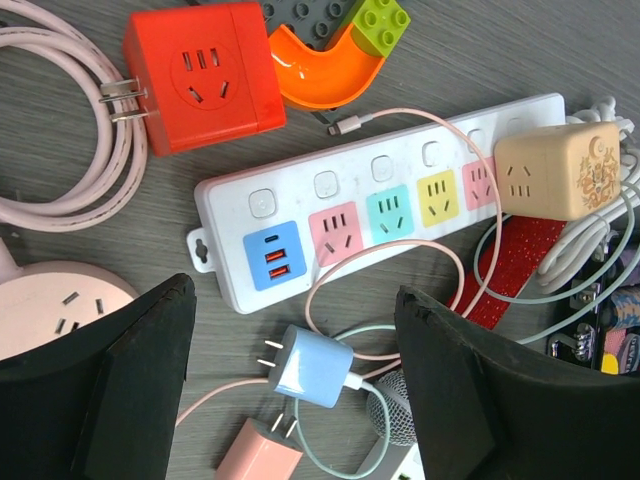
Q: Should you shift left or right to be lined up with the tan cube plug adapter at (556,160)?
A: Right
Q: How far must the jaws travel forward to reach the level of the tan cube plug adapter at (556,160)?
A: 5.2 in
